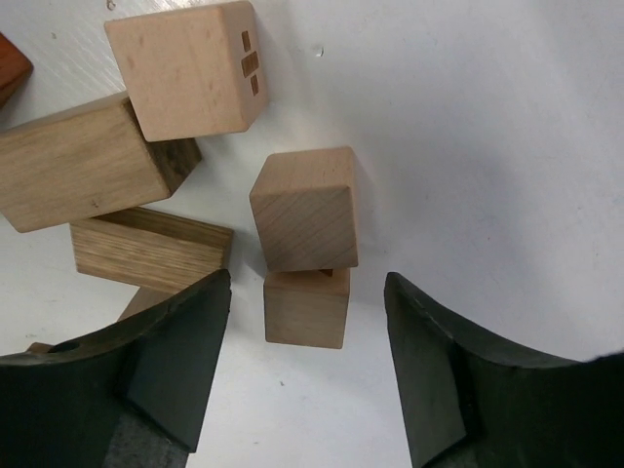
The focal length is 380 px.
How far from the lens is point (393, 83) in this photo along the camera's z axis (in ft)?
0.39

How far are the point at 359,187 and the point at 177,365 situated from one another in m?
0.08

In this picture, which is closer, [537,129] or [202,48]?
[202,48]

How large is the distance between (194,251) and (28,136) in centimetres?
6.1

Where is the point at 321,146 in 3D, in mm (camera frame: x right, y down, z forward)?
(1, -30, 133)

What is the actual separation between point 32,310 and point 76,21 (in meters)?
0.15

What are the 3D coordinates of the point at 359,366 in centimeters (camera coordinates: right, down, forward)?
(2.0, 6.9, 19.6)

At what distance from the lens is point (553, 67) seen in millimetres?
113

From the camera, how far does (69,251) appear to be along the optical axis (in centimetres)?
16.8

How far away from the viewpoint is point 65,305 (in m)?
0.19

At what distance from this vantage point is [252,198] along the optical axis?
0.11m

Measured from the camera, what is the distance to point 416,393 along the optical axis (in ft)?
0.32

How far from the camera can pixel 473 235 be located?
0.15 meters

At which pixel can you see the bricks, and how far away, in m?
(88, 175), 0.112 m

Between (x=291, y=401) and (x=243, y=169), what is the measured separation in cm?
14.4

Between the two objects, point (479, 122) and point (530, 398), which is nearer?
point (530, 398)

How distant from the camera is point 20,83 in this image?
0.416 feet

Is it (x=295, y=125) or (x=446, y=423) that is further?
(x=295, y=125)
